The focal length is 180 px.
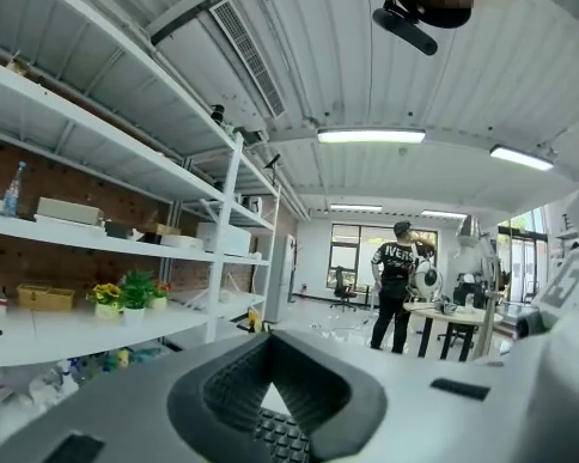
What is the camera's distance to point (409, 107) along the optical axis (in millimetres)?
1740

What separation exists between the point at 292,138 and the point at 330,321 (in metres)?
3.343

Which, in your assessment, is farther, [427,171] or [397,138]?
[427,171]

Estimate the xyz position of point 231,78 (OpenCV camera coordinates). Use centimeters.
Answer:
(-49.1, -140.5, 131.9)

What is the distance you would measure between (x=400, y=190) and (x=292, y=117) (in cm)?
297.6

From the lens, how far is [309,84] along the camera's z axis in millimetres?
1702

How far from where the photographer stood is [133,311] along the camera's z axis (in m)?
0.617

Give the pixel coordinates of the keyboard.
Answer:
(287,450)

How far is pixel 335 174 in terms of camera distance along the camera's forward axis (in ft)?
12.020

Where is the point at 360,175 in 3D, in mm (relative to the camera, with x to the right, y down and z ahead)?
(1466, -1156, 3558)

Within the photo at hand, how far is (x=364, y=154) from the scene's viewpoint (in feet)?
9.404

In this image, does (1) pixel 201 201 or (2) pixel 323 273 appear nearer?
(1) pixel 201 201

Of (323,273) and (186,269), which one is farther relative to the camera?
(323,273)

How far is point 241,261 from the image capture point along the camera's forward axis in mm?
1512

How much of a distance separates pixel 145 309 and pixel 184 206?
3.240ft

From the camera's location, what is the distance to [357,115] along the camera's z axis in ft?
6.771

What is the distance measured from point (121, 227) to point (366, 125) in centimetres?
278.1

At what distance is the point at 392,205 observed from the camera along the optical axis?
4696mm
